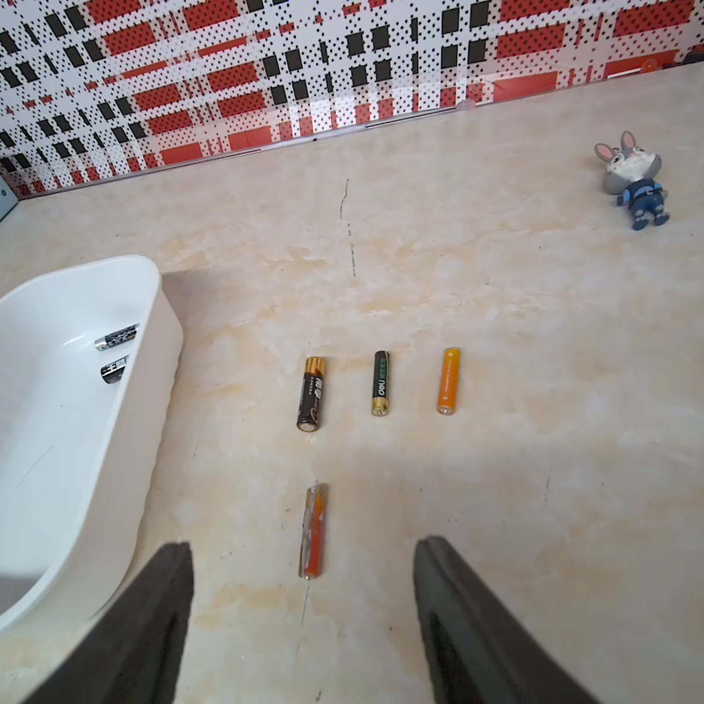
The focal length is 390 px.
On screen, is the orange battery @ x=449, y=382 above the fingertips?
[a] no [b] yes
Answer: [b]
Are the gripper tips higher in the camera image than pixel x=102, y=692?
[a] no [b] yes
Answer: [b]
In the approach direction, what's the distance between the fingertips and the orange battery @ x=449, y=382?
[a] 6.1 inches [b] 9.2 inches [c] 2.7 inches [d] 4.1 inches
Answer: [a]
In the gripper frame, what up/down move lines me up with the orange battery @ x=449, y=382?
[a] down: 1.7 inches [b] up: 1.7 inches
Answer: [a]
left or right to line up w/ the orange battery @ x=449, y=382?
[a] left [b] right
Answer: [b]
